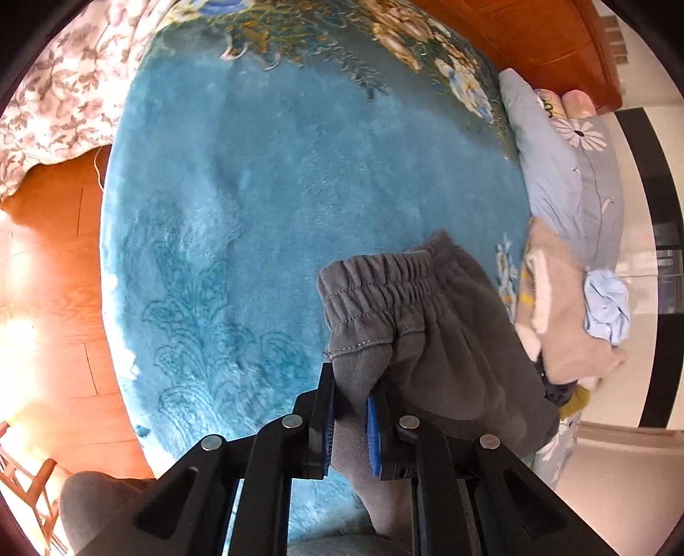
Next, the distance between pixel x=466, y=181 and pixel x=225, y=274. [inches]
I'd say 14.9 in.
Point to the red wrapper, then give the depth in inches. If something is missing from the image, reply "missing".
missing
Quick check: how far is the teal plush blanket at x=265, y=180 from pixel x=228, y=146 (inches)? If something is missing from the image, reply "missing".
I get 1.9 in.
